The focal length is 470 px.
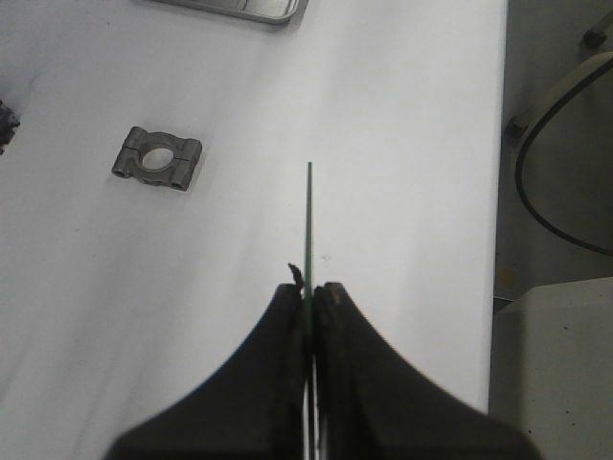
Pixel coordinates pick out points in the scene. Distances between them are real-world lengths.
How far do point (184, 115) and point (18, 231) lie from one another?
14.0cm

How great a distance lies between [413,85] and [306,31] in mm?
105

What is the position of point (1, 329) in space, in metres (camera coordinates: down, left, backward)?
(0.073, 0.188, -0.292)

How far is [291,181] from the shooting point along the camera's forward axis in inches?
13.70

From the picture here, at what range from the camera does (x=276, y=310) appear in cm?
9.8

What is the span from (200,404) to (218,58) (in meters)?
0.368

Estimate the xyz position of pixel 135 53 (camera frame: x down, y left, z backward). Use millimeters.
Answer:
(-129, 141, -391)

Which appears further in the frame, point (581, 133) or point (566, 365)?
point (581, 133)

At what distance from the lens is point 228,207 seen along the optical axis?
336mm

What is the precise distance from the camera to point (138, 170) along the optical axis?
327mm

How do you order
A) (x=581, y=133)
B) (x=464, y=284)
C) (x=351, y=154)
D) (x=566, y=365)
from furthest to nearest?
(x=581, y=133)
(x=566, y=365)
(x=351, y=154)
(x=464, y=284)

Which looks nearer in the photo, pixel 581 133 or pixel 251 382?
pixel 251 382

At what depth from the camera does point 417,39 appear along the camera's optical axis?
414mm

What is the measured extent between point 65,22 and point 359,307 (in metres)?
0.336

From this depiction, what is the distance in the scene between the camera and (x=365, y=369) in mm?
75

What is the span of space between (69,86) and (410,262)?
0.293m

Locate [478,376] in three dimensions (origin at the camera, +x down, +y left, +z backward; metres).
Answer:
(0.102, -0.105, -0.293)

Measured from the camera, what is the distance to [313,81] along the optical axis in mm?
390

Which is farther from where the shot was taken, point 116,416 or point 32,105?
point 32,105

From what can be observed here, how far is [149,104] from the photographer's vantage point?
370mm

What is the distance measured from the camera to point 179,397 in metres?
0.282

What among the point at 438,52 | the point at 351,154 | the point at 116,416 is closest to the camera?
the point at 116,416
